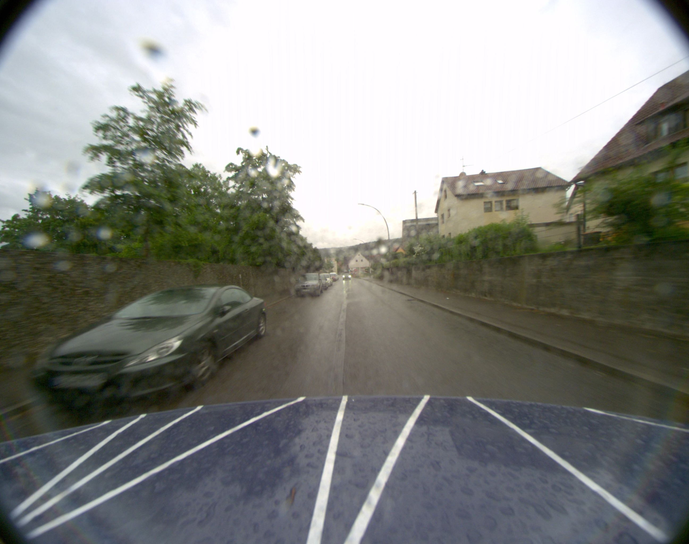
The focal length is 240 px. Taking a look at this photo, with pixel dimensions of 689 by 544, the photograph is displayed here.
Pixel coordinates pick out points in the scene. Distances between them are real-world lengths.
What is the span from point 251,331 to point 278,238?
13.3 meters

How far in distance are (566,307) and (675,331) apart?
2081 mm

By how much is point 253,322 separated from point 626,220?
28.0 feet

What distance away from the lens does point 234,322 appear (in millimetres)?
4579

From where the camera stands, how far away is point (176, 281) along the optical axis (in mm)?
8924

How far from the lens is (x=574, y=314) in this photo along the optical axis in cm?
609

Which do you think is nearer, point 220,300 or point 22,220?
point 220,300

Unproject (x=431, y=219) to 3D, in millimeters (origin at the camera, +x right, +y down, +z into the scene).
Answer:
(15824, -10165, 44941)

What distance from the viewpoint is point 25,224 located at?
91.5 ft

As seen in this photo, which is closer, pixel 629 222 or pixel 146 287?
pixel 629 222

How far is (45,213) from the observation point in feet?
96.9

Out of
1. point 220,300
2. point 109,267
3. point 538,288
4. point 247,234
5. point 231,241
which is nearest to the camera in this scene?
point 220,300

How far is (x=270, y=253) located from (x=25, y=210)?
34.6m

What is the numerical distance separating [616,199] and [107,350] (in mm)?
9351

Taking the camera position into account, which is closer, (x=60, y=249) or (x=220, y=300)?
(x=220, y=300)

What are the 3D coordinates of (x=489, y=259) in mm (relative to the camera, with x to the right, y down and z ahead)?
(6148, -633, 10355)

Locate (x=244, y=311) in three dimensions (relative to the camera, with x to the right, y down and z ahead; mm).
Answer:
(-2187, 803, 5214)

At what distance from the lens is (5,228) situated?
28324mm

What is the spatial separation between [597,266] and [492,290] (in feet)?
13.5

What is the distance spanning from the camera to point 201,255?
37.3 ft

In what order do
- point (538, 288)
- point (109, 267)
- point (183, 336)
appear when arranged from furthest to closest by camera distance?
point (538, 288) > point (109, 267) > point (183, 336)

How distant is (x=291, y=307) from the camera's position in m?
12.5

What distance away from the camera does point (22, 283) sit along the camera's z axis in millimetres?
4714
